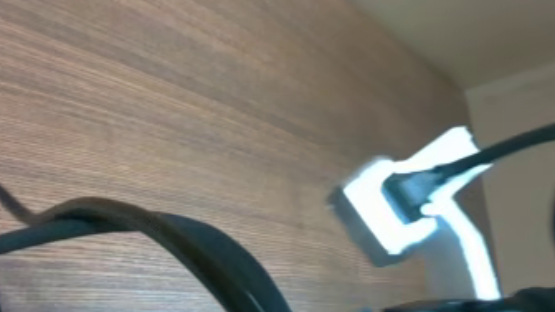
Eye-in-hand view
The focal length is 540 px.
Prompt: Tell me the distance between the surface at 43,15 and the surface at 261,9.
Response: 25.3 centimetres.

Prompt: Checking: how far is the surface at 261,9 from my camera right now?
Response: 58.3 centimetres.

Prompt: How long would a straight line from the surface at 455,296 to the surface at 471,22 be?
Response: 71.8 centimetres.

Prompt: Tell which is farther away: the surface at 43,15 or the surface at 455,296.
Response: The surface at 43,15.

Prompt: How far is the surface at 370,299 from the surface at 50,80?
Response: 39.5 centimetres.

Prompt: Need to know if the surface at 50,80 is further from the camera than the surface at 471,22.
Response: No.

